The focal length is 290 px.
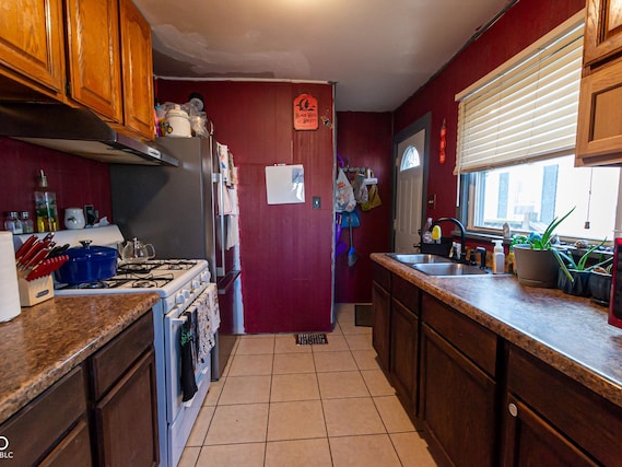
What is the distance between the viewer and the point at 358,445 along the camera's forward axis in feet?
5.08

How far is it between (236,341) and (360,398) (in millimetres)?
1295

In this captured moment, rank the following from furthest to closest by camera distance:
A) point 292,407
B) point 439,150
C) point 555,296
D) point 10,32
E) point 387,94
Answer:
1. point 387,94
2. point 439,150
3. point 292,407
4. point 555,296
5. point 10,32

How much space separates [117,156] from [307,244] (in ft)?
5.40

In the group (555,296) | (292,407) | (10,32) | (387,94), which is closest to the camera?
(10,32)

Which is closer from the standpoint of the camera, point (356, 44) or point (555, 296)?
point (555, 296)

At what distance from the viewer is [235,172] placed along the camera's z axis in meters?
2.69

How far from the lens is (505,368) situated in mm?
935

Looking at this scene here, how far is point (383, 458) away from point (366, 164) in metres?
2.90

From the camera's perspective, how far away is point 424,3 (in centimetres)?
164

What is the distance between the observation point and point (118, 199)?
198 centimetres

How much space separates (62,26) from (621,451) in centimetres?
215

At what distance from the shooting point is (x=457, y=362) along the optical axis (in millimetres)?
1175

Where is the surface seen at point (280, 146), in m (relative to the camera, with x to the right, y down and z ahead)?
(-0.28, -0.80, 2.69)

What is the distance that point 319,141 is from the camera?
271cm

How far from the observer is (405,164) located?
3.25 meters

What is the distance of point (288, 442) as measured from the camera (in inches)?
61.8

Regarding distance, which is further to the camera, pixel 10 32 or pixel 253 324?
pixel 253 324

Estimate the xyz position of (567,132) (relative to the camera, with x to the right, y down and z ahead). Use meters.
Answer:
(1.18, -0.46, 1.33)

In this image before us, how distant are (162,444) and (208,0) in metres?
2.27

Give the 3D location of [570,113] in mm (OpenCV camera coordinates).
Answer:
(1171, -543, 1316)

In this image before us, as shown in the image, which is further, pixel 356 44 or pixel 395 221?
pixel 395 221

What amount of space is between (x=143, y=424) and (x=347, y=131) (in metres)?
3.30
